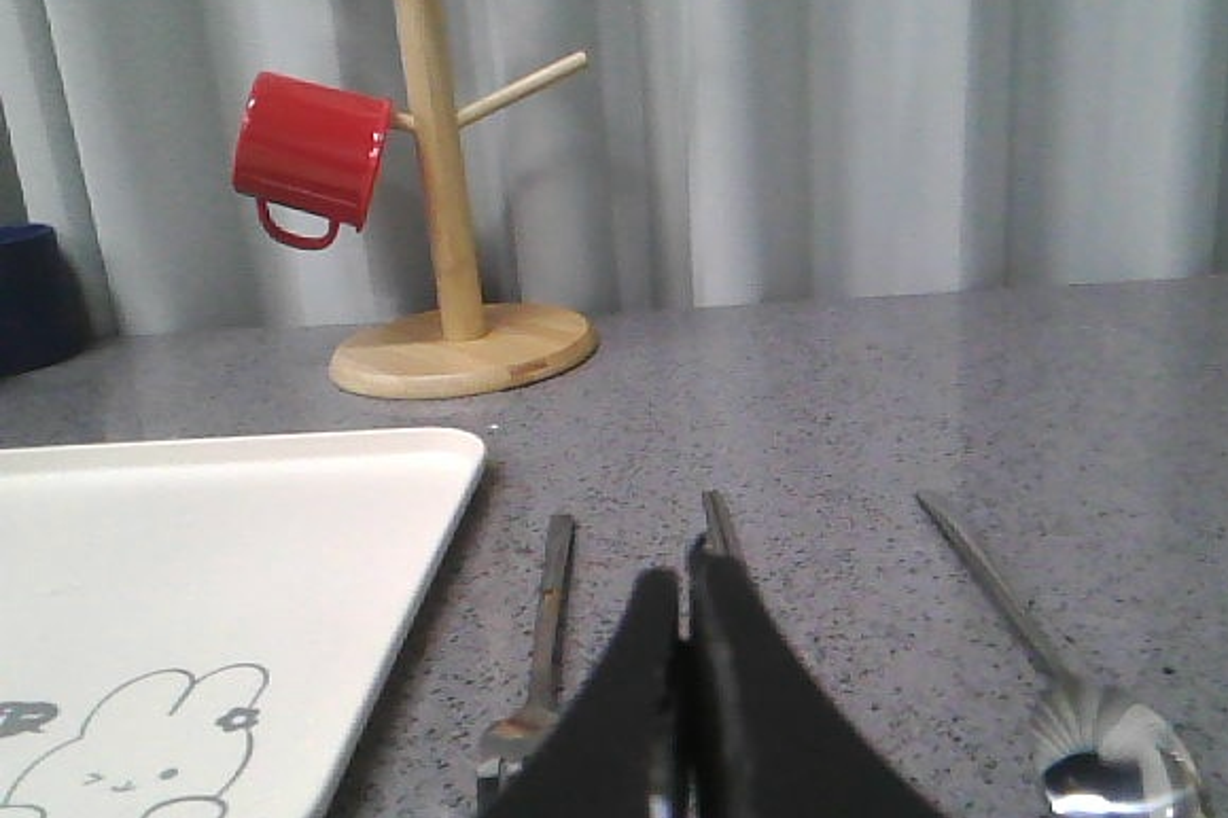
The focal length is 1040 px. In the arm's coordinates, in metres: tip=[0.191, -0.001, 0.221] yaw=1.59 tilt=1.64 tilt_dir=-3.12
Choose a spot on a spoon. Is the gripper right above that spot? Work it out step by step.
Spoon: at (1118, 776)
Going straight down, the gripper lands: below the image
Error right in the image ≈ 0.087 m
Error up in the image ≈ 0.103 m
Image right, in the arm's axes = (cos(yaw), sin(yaw)) = (cos(1.59), sin(1.59)) = (-0.019, 1.000)
Image up, in the arm's axes = (-sin(yaw), cos(yaw)) = (-1.000, -0.019)
Move = error right · image right + error up · image up = 0.087 · (-0.019, 1.000) + 0.103 · (-1.000, -0.019) = (-0.105, 0.085) m
New position = tip + move = (0.191, -0.001) + (-0.105, 0.085) = (0.086, 0.084) m
Length of the move = √((-0.105)² + 0.085²) = 0.135 m
Lined up (within 0.02 m)? 0.135 ≥ 0.02, so no
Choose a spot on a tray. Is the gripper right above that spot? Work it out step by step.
Tray: at (208, 596)
Going straight down, the gripper lands: below the image
Error right in the image ≈ -0.176 m
Error up in the image ≈ 0.216 m
Image right, in the arm's axes = (cos(yaw), sin(yaw)) = (cos(1.59), sin(1.59)) = (-0.019, 1.000)
Image up, in the arm's axes = (-sin(yaw), cos(yaw)) = (-1.000, -0.019)
Move = error right · image right + error up · image up = -0.176 · (-0.019, 1.000) + 0.216 · (-1.000, -0.019) = (-0.213, -0.180) m
New position = tip + move = (0.191, -0.001) + (-0.213, -0.180) = (-0.022, -0.181) m
Length of the move = √((-0.213)² + (-0.180)²) = 0.279 m
Lined up (within 0.02 m)? 0.279 ≥ 0.02, so no
